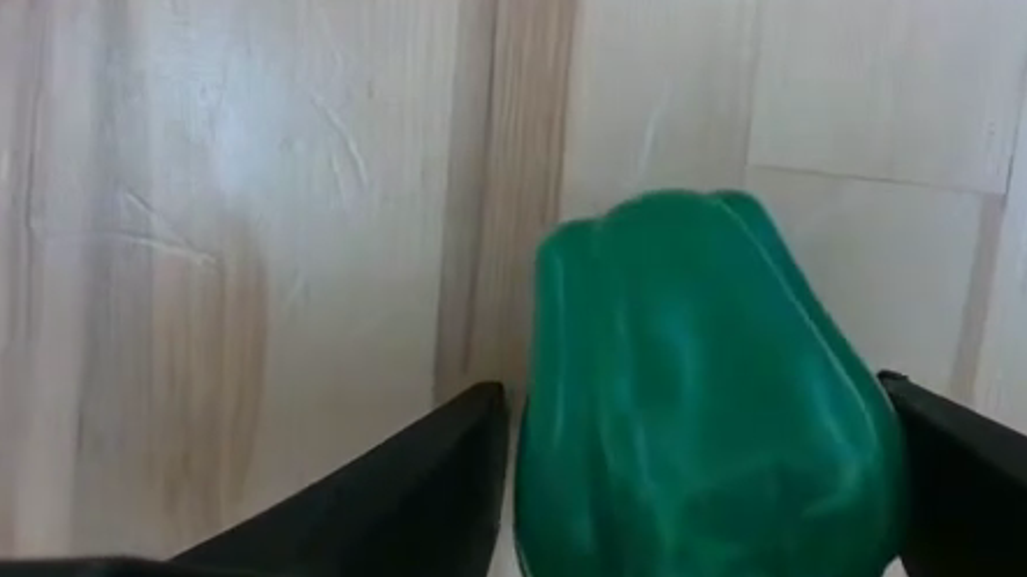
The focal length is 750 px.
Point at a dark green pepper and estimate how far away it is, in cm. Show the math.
Position in the image: (701, 439)
Endpoints: (522, 439), (900, 439)
Size in pixels = 900 − 522 = 378 px
Actual size ≈ 4.2 cm
Distance = focal length × actual size / size in pixels = 750 × 4.2 / 378 = 8.3 cm
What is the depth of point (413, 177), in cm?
10.7
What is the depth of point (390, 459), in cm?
7.9
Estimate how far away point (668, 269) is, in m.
0.088
